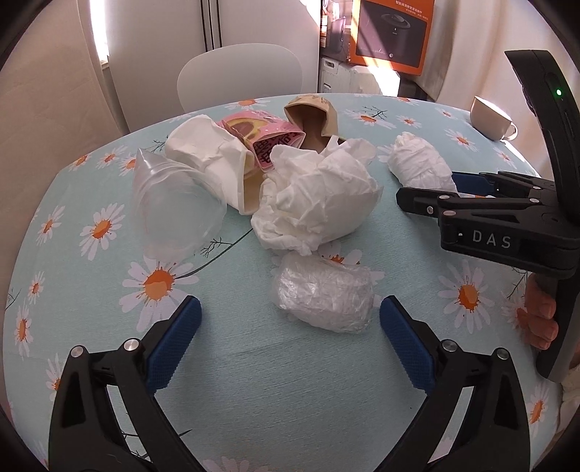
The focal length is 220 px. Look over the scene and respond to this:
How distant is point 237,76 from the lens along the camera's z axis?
0.543 meters

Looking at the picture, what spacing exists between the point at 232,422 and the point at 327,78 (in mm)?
1198

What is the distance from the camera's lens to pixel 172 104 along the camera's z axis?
0.816m

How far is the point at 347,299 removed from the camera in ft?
0.341

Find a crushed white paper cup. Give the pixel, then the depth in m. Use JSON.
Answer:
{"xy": [210, 163], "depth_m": 0.146}

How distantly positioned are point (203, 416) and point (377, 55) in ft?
3.591

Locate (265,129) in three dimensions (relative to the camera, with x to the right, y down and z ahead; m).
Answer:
(-0.015, -0.068, 0.130)

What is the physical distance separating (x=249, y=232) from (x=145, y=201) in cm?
7.0

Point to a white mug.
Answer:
(489, 116)

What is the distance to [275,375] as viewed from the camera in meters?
0.095

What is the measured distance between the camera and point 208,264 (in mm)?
132

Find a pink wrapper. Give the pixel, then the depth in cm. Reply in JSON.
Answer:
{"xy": [268, 138], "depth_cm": 13.1}

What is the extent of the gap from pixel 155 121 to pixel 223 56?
0.568m

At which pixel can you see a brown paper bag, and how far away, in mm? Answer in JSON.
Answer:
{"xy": [314, 116], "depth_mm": 161}

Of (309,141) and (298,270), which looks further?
(309,141)

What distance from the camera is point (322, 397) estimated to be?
88 millimetres

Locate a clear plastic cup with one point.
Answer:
(174, 203)

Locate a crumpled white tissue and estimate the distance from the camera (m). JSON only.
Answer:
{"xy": [319, 196], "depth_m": 0.095}

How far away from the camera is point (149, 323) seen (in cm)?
10.7

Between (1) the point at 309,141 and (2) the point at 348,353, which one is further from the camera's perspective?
(1) the point at 309,141

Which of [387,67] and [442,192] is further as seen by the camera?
[387,67]

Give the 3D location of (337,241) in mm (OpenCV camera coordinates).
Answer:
(31, 3, 142)

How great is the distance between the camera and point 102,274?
0.406ft
